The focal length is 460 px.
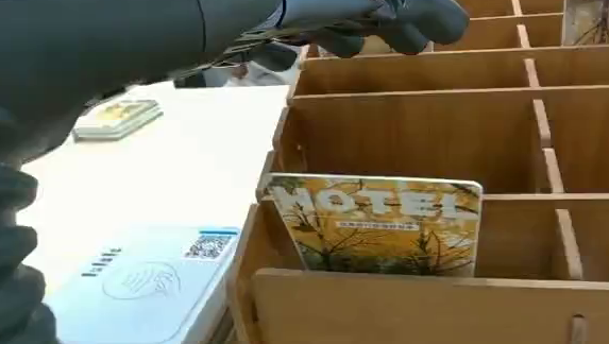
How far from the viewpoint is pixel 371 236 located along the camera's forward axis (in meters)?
0.124

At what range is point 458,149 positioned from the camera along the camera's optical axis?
0.178 meters

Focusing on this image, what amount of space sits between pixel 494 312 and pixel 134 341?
13.2cm

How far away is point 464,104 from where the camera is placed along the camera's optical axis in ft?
0.553

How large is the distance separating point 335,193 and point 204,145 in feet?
1.203

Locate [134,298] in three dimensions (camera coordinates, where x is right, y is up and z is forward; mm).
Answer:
(-71, -54, 202)

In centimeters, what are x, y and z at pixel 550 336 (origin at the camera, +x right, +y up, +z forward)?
(6.6, -4.5, 11.8)

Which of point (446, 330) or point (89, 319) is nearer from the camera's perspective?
point (446, 330)

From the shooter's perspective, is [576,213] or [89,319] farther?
[89,319]

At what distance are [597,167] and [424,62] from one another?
8.0 cm

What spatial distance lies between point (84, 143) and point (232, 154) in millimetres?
181

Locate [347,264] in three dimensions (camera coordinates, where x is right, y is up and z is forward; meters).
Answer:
(0.013, -0.028, 0.140)

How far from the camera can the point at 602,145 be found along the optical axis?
16.1 cm

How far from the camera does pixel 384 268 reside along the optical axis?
0.446ft

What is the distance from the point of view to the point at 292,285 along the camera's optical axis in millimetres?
135

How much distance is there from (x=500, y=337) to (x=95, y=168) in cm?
40.3

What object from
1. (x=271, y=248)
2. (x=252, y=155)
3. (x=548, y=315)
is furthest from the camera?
(x=252, y=155)

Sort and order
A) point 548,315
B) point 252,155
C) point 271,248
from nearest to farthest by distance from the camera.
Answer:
point 548,315 < point 271,248 < point 252,155

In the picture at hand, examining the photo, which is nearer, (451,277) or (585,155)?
(451,277)

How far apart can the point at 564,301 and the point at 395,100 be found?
0.094 metres

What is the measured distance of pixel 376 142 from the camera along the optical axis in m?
0.187

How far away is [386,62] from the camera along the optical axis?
193 mm

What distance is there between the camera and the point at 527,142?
167mm
